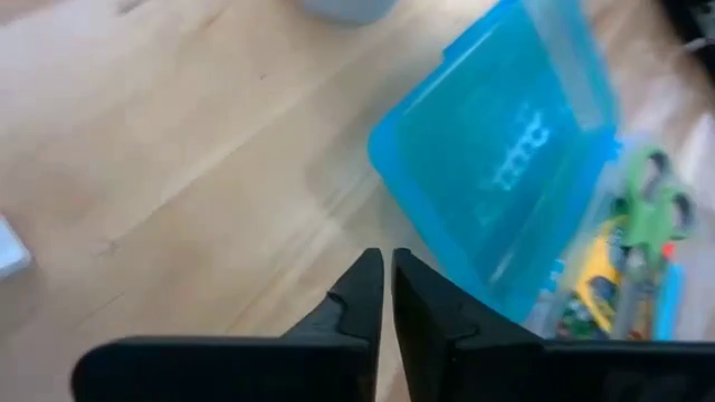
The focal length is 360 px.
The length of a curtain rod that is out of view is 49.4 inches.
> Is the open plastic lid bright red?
No, the open plastic lid is blue.
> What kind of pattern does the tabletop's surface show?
The tabletop has a light wood-grain pattern.
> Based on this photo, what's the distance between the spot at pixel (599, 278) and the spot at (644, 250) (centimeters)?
4.9 centimeters
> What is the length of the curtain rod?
49.4 inches
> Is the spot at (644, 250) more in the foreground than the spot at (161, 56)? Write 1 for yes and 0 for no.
0
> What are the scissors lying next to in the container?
The scissors are next to a yellow item in the container.
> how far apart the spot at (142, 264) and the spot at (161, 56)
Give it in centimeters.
9.0 centimeters
